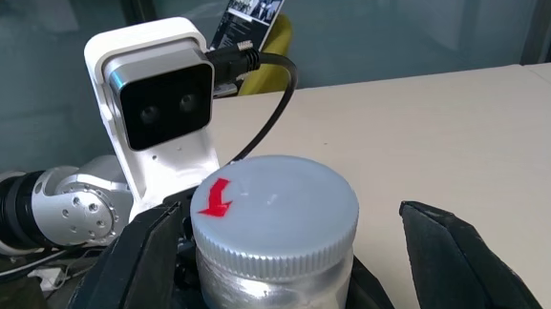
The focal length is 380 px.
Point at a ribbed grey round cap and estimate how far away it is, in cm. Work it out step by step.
Position in the image: (274, 216)
Endpoints: (191, 217), (357, 217)
Apparent size = 357 − 191 = 166 px
Real size ≈ 5.2 cm
Depth = focal length × real size / apparent size = 380 × 5.2 / 166 = 11.9 cm
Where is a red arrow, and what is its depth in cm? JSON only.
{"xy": [217, 208], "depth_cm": 12.3}
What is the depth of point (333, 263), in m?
0.113
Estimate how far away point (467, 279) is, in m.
0.085
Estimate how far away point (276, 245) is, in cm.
10.8
